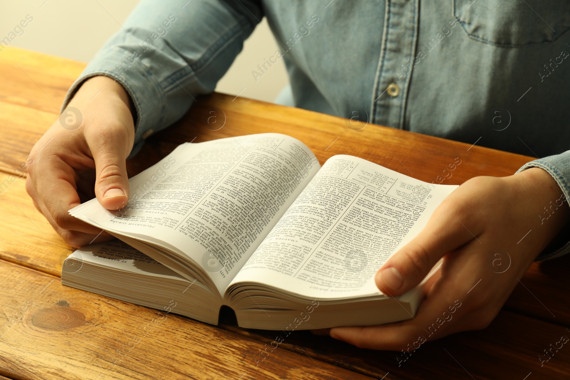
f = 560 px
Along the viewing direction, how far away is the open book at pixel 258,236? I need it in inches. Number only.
15.5
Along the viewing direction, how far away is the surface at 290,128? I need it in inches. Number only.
21.1
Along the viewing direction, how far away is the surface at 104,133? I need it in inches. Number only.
17.0
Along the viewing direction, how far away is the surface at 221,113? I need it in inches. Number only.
22.3
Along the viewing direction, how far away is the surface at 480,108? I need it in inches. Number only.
20.5
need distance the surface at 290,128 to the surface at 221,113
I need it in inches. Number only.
3.1
